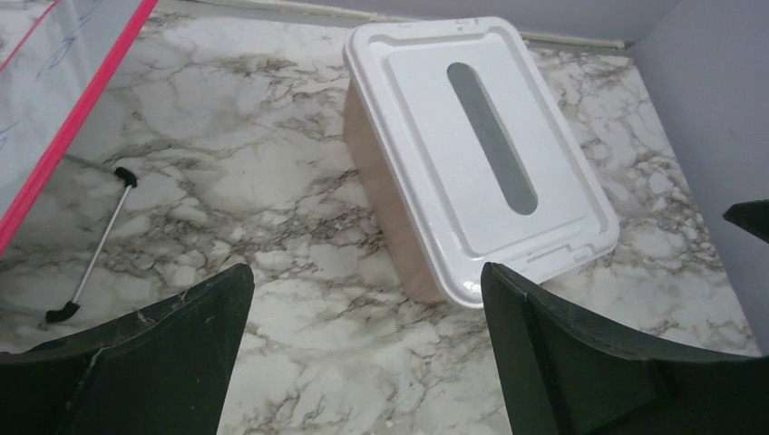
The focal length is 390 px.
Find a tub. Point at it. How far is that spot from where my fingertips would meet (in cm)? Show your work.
Where the fingertips would meet: at (369, 271), depth ≈ 14.9 cm
Tub: at (381, 208), depth ≈ 45.5 cm
Forward = object depth - fingertip depth = 45.5 - 14.9 = 30.6 cm
Right of the fingertips ≈ -0.1 cm
Down from the fingertips ≈ -3.4 cm
Straight-line distance = sqrt(forward^2 + right^2 + down^2) = sqrt(30.6^2 + (-0.1)^2 + (-3.4)^2) = 30.8 cm
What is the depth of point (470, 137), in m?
0.369
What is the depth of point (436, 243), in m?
0.326
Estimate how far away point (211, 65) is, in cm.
48.6
